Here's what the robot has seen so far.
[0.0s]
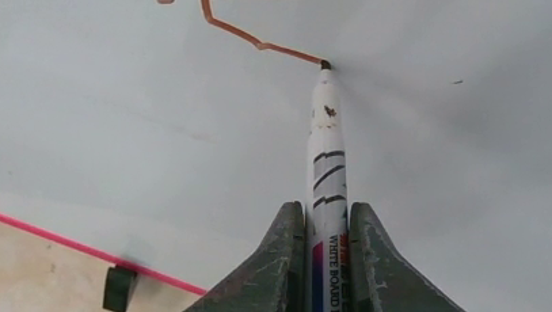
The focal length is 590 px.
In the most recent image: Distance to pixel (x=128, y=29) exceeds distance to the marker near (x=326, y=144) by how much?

Roughly 0.053 m.

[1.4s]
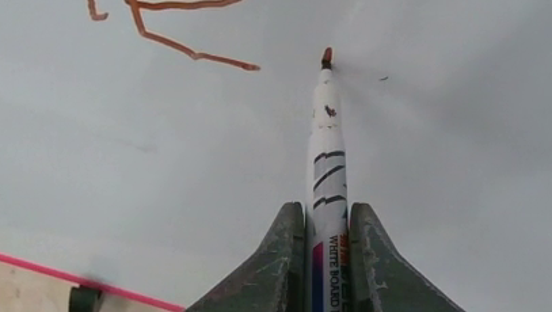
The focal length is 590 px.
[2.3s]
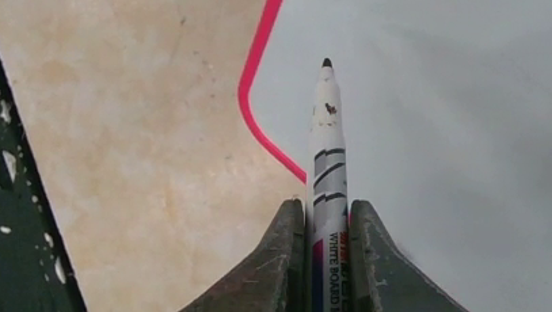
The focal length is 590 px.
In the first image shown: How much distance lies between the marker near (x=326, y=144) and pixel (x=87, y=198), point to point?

Roughly 0.176 m.

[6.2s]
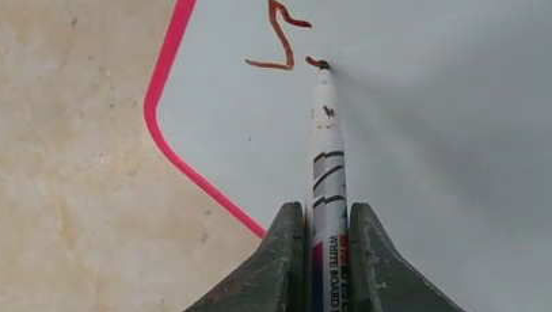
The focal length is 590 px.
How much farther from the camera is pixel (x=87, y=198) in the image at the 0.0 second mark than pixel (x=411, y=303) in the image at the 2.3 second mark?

0.209 m.

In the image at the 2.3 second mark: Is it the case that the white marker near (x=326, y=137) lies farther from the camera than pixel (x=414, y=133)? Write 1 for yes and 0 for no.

0

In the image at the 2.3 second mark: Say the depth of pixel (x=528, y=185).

Roughly 0.194 m.

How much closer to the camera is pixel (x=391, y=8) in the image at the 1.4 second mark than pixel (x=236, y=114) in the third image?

0.155 m.

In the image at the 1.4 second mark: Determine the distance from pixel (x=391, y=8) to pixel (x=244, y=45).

Roughly 0.049 m.

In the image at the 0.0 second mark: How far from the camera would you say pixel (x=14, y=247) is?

Roughly 0.367 m.

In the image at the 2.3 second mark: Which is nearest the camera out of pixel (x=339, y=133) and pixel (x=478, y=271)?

Pixel (x=339, y=133).

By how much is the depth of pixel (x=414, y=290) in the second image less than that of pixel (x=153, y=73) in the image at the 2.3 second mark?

0.240 m.

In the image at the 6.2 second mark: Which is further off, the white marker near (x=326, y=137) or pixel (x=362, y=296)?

The white marker near (x=326, y=137).

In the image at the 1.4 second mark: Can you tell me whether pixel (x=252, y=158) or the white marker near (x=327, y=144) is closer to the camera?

The white marker near (x=327, y=144).

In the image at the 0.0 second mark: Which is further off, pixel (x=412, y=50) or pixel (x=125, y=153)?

Pixel (x=125, y=153).

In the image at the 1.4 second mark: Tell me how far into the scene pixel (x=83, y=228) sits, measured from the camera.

Roughly 0.295 m.

